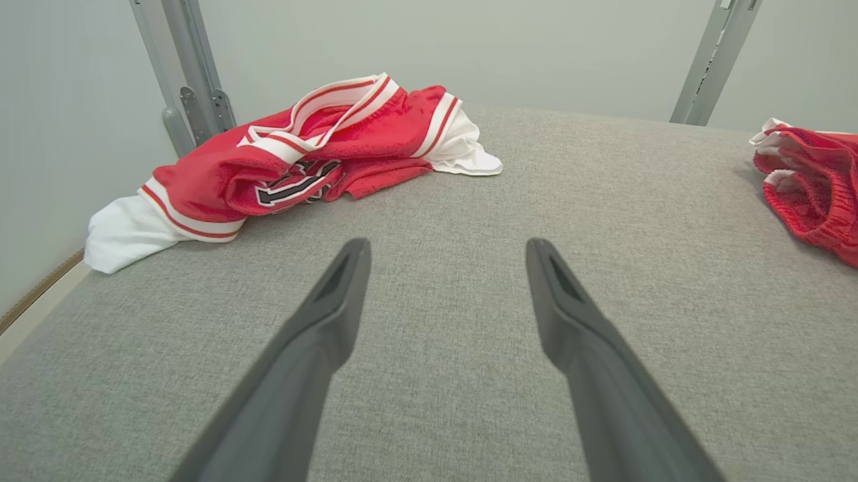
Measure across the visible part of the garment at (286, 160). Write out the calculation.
Physical size ≈ 29.7 cm
Edge pixels: (103, 208), (465, 115)
Apparent size = √((465 - 103)² + (208 - 115)²) = 374 px
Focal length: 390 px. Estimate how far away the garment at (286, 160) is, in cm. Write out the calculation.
Depth = focal length · physical size / apparent size = 390 · 29.7 / 374 = 31.0 cm
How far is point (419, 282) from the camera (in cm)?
24.6
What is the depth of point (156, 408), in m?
0.190
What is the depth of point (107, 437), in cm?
18.1
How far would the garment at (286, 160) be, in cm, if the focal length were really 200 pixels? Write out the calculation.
Depth = focal length · physical size / apparent size = 200 · 29.7 / 374 = 15.9 cm
